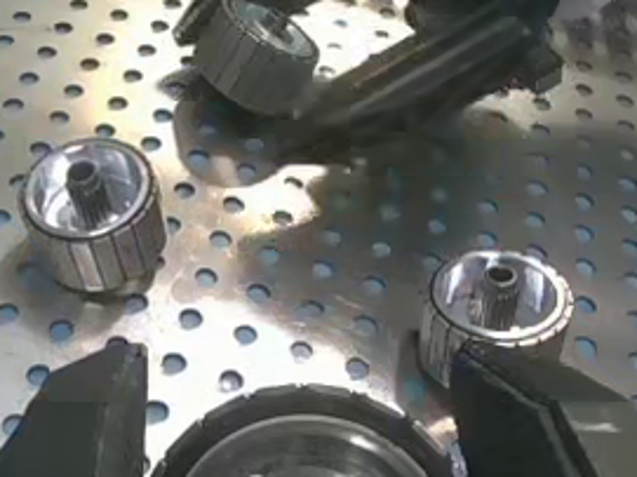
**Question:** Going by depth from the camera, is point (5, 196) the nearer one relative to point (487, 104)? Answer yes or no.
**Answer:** yes

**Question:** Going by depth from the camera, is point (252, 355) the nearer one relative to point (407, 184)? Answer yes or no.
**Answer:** yes

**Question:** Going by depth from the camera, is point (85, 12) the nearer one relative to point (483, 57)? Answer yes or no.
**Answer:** no

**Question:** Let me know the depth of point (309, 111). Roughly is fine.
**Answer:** In camera coordinates, point (309, 111) has a depth of 0.28 m.

